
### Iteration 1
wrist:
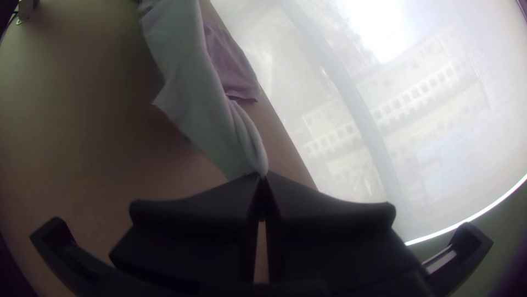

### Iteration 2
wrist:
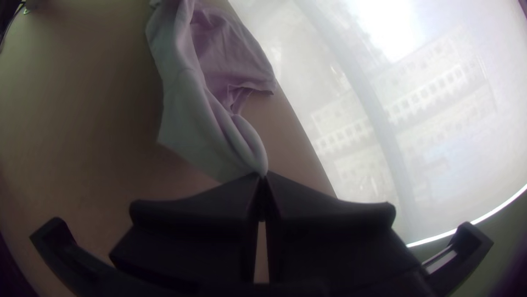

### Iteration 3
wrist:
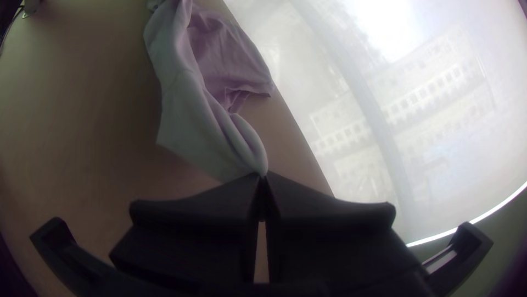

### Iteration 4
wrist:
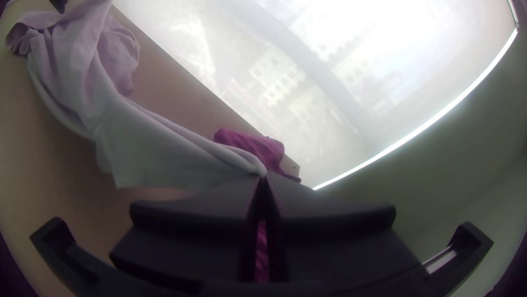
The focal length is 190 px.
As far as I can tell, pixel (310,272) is 2.9 centimetres from the camera.
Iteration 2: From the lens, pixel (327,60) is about 64.9 centimetres away.
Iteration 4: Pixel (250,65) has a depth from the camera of 62.7 centimetres.
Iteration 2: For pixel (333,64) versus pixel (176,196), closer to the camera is pixel (176,196).
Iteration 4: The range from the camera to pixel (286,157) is 51.0 centimetres.
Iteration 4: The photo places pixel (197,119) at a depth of 39.0 centimetres.
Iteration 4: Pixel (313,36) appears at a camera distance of 52.0 centimetres.
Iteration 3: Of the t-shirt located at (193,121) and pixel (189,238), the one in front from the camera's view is pixel (189,238).
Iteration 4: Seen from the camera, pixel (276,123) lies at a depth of 72.3 centimetres.
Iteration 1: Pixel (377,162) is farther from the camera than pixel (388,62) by 9.1 centimetres.
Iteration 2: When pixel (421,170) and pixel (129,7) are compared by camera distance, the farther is pixel (421,170).
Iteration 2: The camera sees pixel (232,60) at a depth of 44.5 centimetres.
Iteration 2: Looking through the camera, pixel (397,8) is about 42.8 centimetres away.
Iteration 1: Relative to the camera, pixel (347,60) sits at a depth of 59.4 centimetres.
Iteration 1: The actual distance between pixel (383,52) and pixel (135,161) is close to 73.1 centimetres.
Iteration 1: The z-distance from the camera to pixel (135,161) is 23.9 centimetres.
